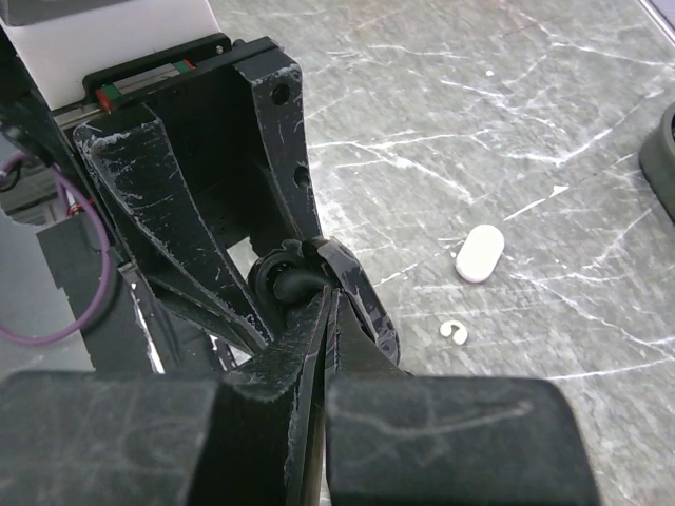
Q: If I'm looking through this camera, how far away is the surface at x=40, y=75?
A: 113 mm
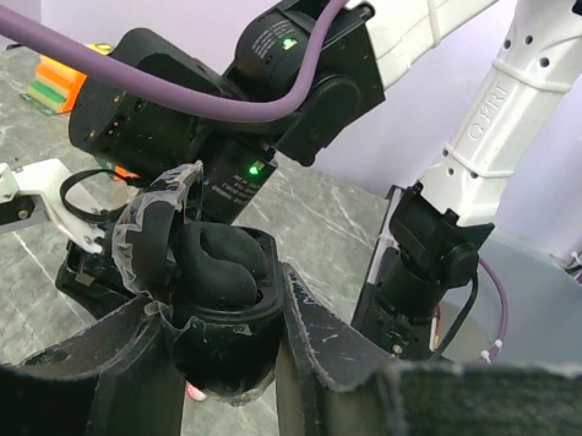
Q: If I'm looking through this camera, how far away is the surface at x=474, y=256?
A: 464 mm
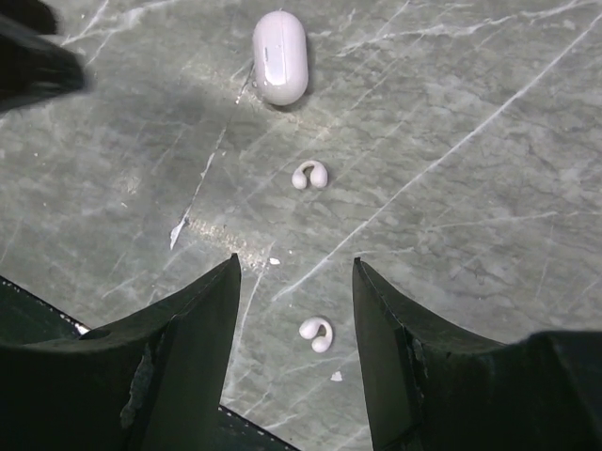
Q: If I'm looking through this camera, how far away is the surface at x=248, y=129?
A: 297 mm
